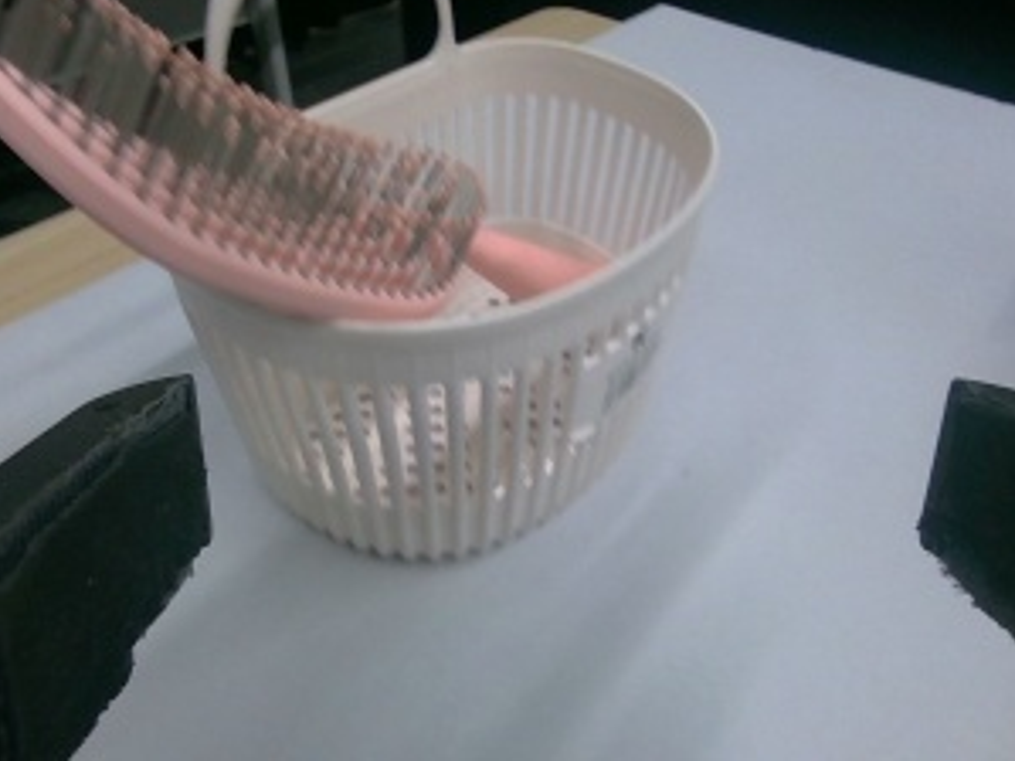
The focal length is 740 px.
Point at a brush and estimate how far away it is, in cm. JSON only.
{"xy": [310, 215], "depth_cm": 14.2}
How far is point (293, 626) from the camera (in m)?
0.210
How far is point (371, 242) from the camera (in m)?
0.154
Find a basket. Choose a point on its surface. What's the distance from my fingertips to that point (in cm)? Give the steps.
Where the fingertips would meet: pixel (562, 402), depth ≈ 11.4 cm
Basket: pixel (432, 429), depth ≈ 18.8 cm
Ahead = object depth - fingertip depth = 18.8 - 11.4 = 7.4 cm
Right of the fingertips ≈ -2.6 cm
Down from the fingertips ≈ 1.2 cm
Distance = √(ahead² + right² + down²) = √(7.4² + (-2.6)² + 1.2²) = 7.9 cm
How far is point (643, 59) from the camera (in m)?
0.501
